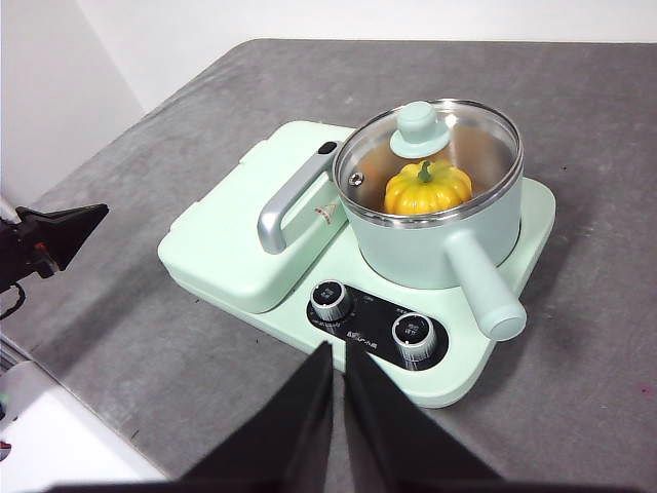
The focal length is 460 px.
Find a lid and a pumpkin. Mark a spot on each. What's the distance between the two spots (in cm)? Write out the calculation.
Lid: pixel (464, 133), depth ≈ 41.9 cm
Pumpkin: pixel (427, 187), depth ≈ 42.0 cm
Gap in the image plane ≈ 5.9 cm
Depth gap = 42.0 − 41.9 = 0.1 cm
Straight-line distance = √(gap in the image plane² + depth gap²) = √(5.9² + 0.1²) = 5.9 cm
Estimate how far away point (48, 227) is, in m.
0.474
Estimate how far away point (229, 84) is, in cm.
93.8
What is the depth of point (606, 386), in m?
0.366
